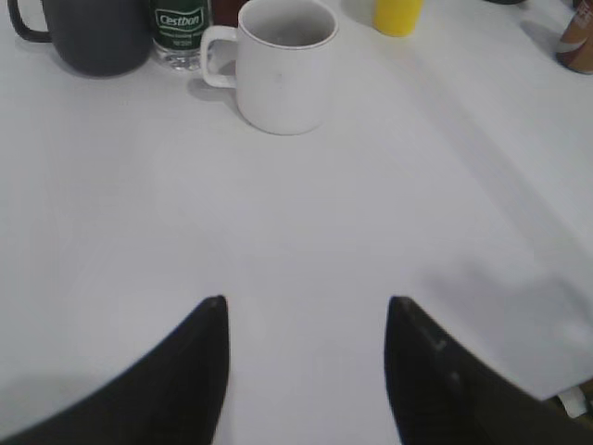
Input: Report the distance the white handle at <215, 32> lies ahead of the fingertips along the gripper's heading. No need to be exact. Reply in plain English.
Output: The along-axis distance from the fingertips to the white handle at <215, 32> works out to 30 centimetres.
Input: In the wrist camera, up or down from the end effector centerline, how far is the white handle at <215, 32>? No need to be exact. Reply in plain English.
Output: From the hand camera's perspective, the white handle at <215, 32> is offset from the gripper centerline by 7 centimetres up.
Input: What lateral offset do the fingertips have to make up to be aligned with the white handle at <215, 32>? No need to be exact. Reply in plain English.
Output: Measured sideways from the fingers, the position of the white handle at <215, 32> is 7 centimetres left.
